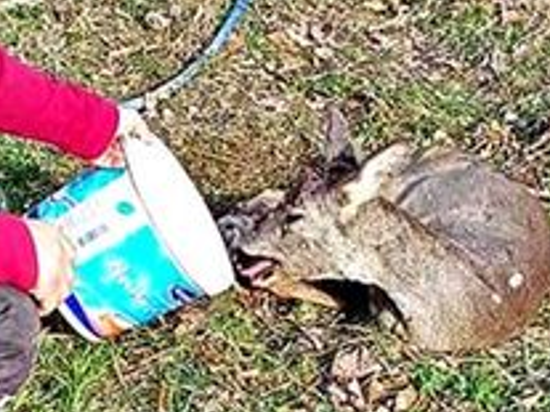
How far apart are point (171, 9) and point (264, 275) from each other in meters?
1.54

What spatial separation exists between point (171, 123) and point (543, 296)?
1277 millimetres

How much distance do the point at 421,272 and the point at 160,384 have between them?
649 millimetres

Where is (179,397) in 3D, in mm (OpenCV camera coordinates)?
(-212, 427, 3582)

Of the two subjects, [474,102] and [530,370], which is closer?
[530,370]

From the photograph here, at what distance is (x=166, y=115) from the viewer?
4.62m

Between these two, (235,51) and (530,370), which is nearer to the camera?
(530,370)

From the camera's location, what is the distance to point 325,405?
360 centimetres

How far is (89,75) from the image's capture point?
481 centimetres

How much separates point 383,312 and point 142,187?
88 centimetres

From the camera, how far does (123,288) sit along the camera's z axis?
3.24 metres

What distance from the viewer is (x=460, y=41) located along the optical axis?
16.7 feet

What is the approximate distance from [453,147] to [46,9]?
1470 millimetres

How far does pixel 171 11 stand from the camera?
5.11 m

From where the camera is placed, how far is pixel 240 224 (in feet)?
12.8

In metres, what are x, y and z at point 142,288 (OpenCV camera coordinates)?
(-0.27, 0.17, 3.24)

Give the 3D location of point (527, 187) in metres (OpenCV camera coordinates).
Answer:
(0.68, -0.05, 4.29)

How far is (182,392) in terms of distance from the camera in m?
3.60

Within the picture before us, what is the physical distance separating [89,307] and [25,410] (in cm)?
38

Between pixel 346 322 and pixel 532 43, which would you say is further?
pixel 532 43

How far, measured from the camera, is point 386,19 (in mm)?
5221
